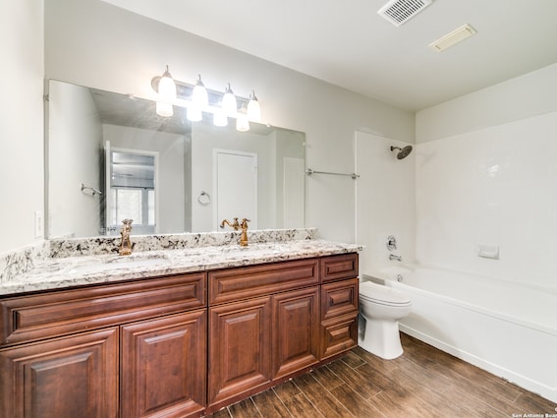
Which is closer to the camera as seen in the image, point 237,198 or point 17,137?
point 17,137

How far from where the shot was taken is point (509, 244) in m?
2.23

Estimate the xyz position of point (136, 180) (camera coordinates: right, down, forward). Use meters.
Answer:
(-0.95, -0.19, 1.54)

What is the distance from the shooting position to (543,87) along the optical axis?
2.02 metres

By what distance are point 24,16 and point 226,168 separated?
1.21m

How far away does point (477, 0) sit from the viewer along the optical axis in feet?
4.50

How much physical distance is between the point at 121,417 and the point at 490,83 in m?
3.77

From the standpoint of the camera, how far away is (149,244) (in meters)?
1.52

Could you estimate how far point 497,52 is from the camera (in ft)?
6.02

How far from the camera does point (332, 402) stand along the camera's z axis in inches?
53.6

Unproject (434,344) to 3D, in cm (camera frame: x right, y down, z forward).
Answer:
(133, 115, 193)

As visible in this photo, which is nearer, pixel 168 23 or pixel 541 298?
pixel 168 23

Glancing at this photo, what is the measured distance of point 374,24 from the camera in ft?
5.15

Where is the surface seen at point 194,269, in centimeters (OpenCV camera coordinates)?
(-42, 30, 115)

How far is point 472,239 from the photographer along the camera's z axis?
8.17 feet

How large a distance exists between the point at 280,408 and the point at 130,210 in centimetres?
151

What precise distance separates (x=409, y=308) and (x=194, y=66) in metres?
2.42

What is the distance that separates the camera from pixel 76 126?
55.0 inches

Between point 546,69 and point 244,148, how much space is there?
2761mm

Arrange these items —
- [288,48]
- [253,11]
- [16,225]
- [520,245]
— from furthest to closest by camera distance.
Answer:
[520,245] > [288,48] > [253,11] > [16,225]

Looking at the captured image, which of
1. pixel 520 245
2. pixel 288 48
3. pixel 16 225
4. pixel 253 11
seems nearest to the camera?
pixel 16 225

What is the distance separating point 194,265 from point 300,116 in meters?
1.62
